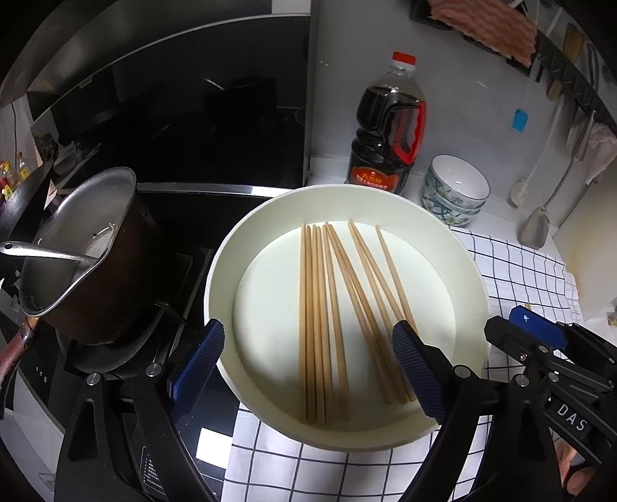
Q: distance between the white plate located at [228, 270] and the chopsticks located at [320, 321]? 109 mm
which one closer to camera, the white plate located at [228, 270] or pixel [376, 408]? pixel [376, 408]
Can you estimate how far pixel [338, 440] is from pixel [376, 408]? 62 mm
